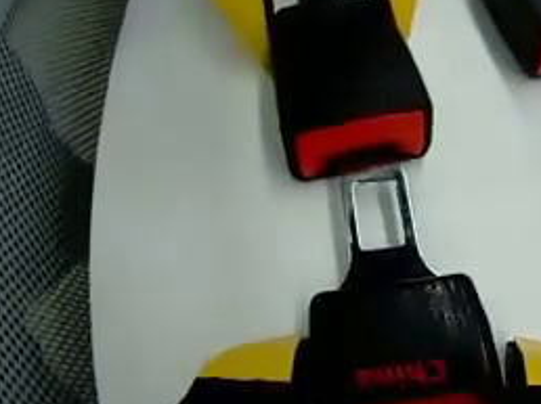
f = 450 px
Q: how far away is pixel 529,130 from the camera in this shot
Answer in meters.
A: 0.158
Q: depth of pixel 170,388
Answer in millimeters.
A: 140
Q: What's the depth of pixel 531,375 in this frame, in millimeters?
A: 80
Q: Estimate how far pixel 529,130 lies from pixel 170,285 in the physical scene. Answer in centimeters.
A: 15.3
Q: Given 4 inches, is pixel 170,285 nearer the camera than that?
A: No.
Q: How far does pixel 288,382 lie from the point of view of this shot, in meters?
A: 0.094
